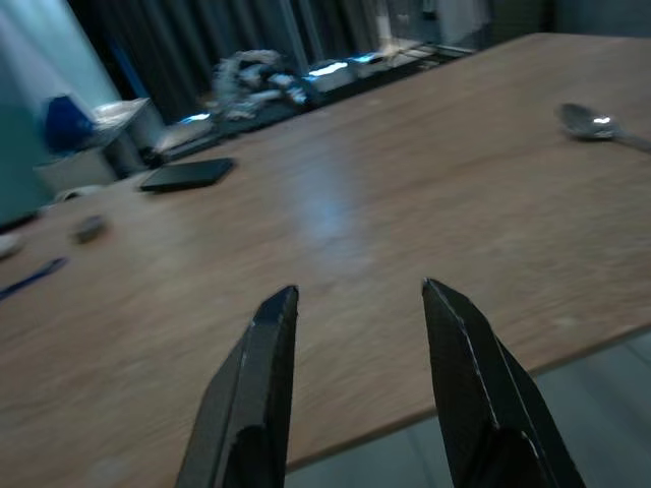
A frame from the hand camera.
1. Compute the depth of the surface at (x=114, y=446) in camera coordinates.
10.6 inches
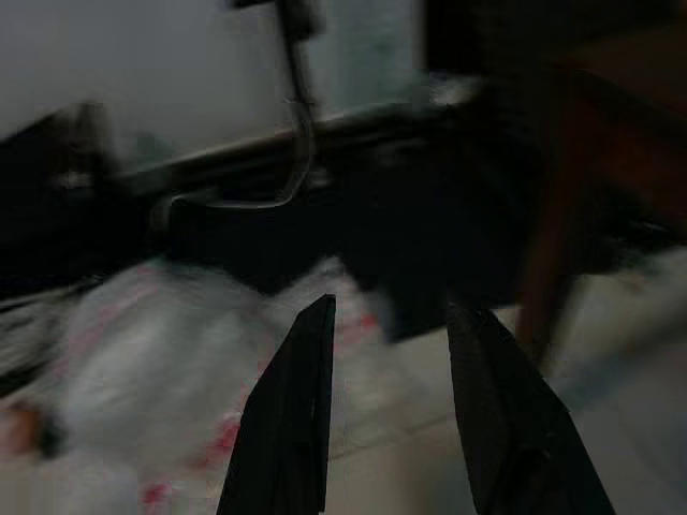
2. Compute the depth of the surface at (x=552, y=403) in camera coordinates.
3.1 inches
